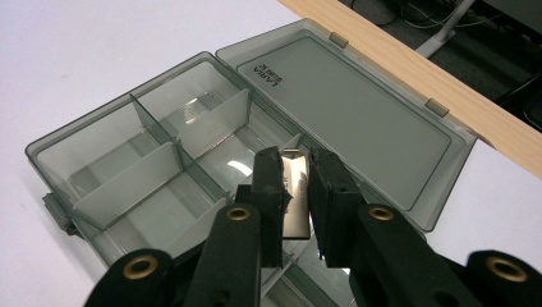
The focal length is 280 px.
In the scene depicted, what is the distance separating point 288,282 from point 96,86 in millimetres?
213

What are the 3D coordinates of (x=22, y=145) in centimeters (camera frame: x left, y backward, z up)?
(17.6, -19.5, 0.6)

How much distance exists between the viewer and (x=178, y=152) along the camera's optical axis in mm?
175

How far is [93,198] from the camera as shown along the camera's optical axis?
14.6 centimetres

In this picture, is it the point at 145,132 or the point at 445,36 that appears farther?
the point at 445,36

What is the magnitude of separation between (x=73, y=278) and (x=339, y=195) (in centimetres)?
17.0

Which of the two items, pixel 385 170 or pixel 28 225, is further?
pixel 385 170

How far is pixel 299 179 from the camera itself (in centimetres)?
9.5

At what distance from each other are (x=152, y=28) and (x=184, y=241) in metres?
0.23

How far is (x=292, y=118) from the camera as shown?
0.619ft

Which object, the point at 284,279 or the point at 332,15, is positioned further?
the point at 332,15

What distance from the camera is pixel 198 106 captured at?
230 mm

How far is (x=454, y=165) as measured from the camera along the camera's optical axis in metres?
0.22

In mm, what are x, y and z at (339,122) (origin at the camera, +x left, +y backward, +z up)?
(-58, -235, 26)

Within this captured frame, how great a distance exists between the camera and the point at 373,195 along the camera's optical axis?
6.78 inches

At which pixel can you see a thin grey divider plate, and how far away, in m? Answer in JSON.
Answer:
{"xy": [214, 124], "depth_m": 0.193}

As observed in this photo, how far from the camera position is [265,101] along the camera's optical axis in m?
0.20

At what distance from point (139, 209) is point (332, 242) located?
0.493 feet
